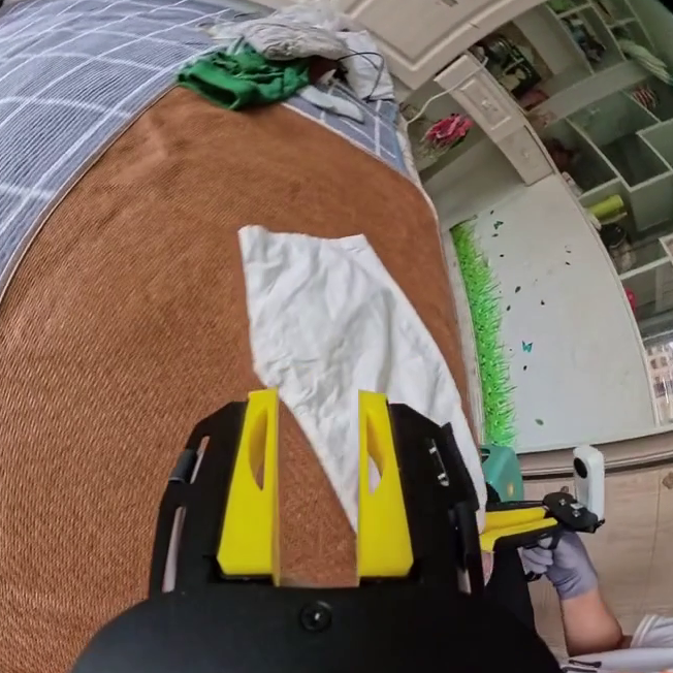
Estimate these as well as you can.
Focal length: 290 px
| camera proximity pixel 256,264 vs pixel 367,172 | pixel 256,264 |
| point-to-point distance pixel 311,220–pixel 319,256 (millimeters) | 98 |
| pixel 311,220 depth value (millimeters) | 493 |
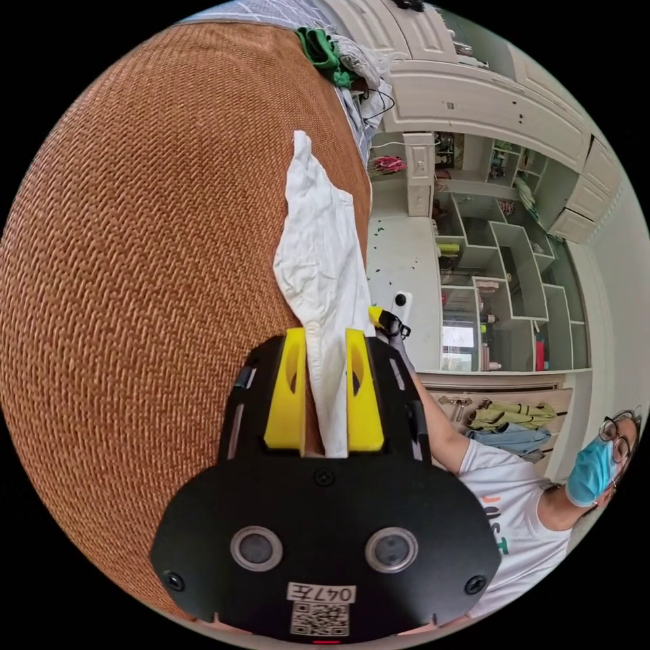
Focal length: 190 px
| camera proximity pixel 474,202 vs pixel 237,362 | pixel 237,362 |
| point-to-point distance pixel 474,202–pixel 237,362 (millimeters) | 3088 |
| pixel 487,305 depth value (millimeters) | 1493 |
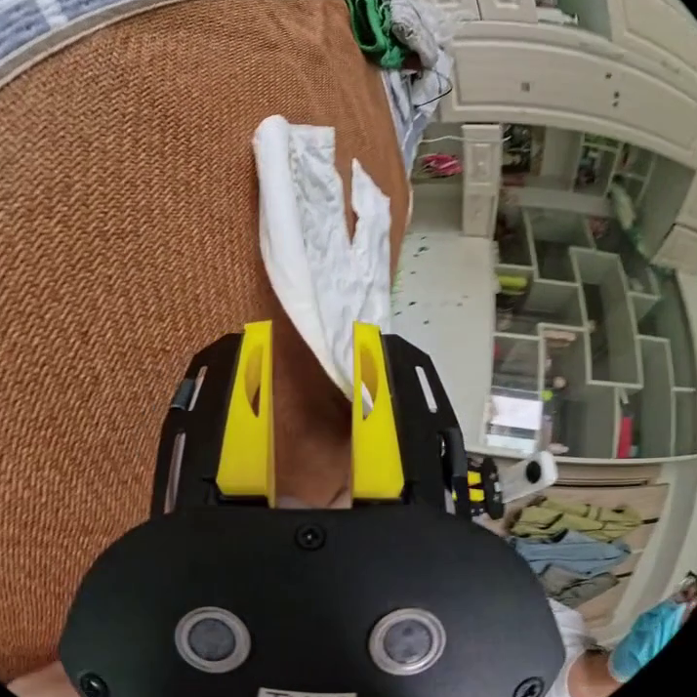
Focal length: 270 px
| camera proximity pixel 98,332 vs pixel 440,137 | pixel 98,332 |
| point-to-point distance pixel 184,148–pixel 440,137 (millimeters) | 1807 |
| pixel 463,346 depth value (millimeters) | 1810 |
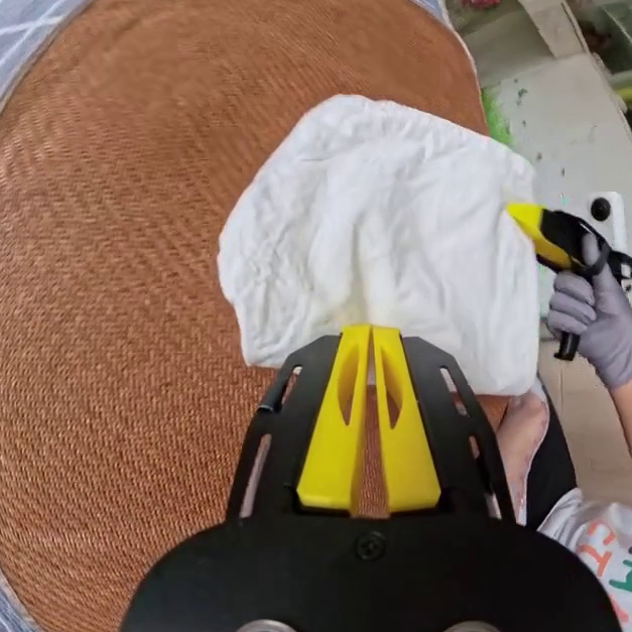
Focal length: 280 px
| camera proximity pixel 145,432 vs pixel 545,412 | pixel 145,432 |
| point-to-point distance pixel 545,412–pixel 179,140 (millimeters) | 588 |
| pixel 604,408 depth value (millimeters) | 903 |
